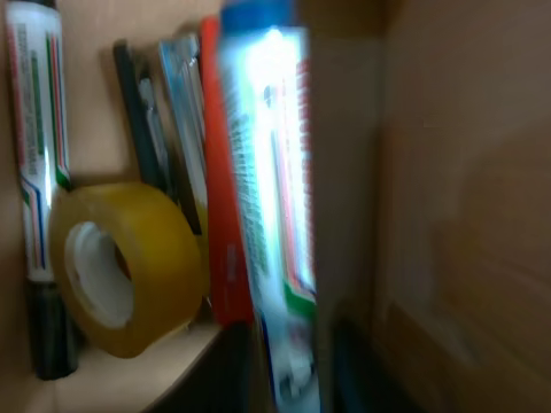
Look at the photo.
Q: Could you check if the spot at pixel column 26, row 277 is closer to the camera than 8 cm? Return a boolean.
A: False
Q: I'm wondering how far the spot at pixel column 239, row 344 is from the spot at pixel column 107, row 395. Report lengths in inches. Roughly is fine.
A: 4 in.
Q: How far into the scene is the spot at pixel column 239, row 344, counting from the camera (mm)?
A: 81 mm.
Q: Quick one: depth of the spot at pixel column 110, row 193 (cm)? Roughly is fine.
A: 12 cm.
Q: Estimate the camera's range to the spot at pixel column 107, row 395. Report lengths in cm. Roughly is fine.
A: 15 cm.
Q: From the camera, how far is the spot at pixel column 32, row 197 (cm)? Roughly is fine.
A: 13 cm.
